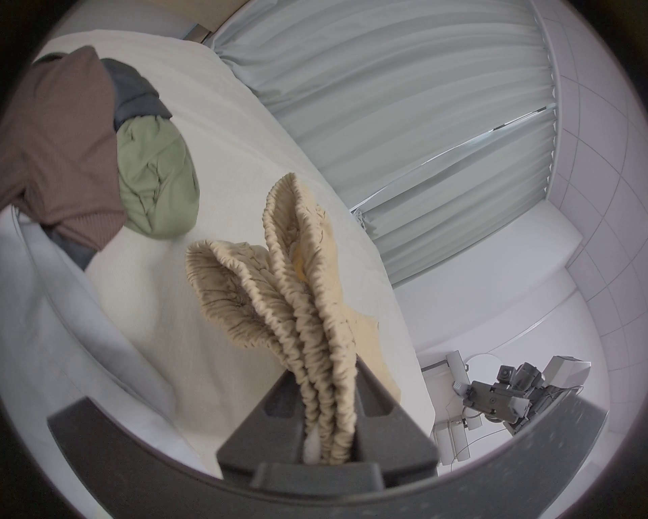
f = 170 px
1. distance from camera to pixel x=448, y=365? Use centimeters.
170.6 centimeters
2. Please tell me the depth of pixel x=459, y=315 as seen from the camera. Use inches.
67.9 inches
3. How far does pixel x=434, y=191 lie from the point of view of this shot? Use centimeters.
122.1 centimeters
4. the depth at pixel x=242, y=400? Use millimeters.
122 millimeters
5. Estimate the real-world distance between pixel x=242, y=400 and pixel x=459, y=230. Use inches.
84.4 inches
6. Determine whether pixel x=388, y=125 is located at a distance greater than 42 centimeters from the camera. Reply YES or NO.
YES
